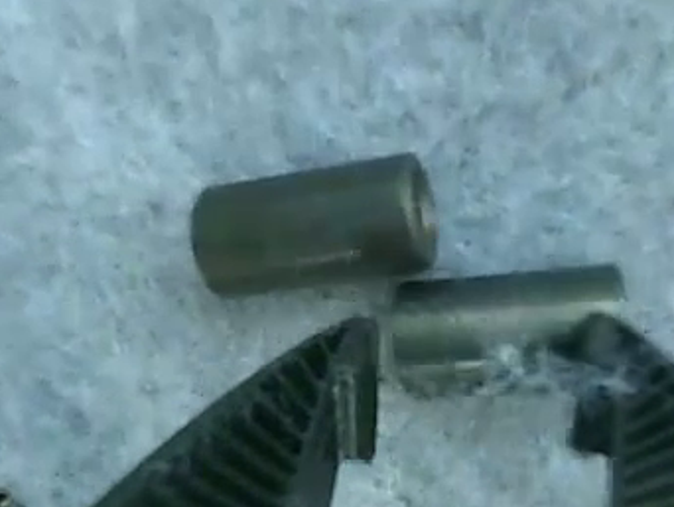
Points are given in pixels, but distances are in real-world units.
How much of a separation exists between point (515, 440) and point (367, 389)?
0.04 m

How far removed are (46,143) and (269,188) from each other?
4.4cm

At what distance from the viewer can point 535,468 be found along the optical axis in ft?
0.46

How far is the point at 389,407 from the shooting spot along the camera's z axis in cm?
14.5

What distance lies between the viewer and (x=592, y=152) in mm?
127

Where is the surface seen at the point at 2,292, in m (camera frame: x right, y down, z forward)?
(-0.055, 0.006, 0.159)

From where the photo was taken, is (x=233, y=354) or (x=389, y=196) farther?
(x=233, y=354)

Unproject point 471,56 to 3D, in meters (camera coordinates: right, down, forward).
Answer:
(0.020, -0.029, 0.129)

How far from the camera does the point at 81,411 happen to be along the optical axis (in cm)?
16.0

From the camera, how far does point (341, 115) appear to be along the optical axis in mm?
136

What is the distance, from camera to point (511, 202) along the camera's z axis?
132 millimetres

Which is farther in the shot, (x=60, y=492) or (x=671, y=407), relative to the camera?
(x=60, y=492)

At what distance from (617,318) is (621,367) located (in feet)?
0.05

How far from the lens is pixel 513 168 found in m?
0.13

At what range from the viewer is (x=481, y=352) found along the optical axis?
0.13 metres

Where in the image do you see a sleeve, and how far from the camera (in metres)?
(501, 308), 0.127 metres

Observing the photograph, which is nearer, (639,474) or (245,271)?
(639,474)
